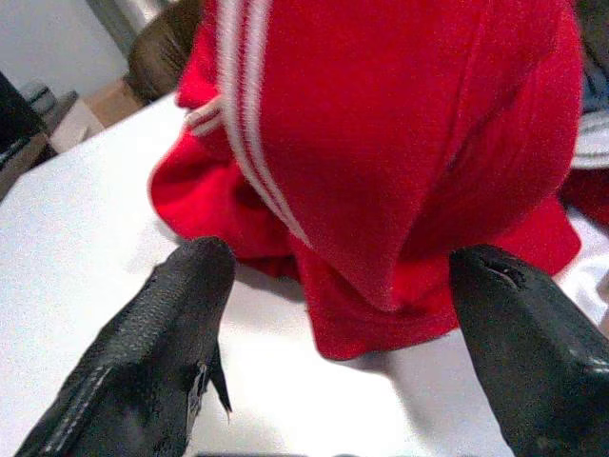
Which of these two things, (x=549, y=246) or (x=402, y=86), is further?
(x=549, y=246)

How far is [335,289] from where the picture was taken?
146 millimetres

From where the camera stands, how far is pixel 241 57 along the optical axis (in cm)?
7.2

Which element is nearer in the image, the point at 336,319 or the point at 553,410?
the point at 553,410

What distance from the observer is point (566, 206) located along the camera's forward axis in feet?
0.532

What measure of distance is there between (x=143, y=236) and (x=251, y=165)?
0.245 metres

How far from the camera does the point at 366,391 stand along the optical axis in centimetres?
14.8

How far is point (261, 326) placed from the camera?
0.625ft

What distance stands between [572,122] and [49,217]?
0.468 m

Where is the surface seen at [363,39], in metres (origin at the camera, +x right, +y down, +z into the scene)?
(0.010, -0.034, 0.067)

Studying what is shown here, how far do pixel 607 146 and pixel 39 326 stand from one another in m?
0.338

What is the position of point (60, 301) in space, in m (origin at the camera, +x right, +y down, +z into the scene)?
(-0.181, 0.051, 0.283)

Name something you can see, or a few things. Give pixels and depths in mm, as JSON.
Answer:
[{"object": "red garment", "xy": [380, 143], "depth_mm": 73}]

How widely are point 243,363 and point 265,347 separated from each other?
0.013m

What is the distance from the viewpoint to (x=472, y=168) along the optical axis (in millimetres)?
92

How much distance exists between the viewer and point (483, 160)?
9.1 cm

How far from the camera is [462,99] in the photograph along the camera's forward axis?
7.2cm

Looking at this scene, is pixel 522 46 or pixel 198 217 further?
pixel 198 217
